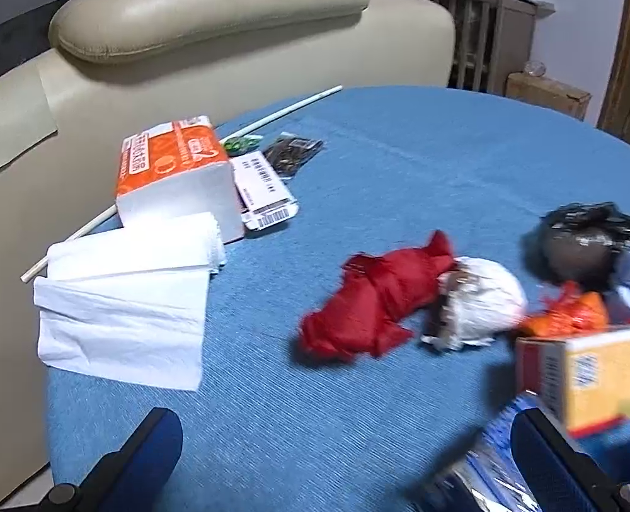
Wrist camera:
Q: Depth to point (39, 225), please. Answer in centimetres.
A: Roughly 40 cm.
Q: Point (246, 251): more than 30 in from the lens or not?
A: no
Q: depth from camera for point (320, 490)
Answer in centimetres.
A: Approximately 16 cm.
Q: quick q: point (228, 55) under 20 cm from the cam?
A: no
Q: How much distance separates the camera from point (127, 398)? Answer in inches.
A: About 8 in from the camera.
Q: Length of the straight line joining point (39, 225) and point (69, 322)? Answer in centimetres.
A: Roughly 28 cm in a straight line.
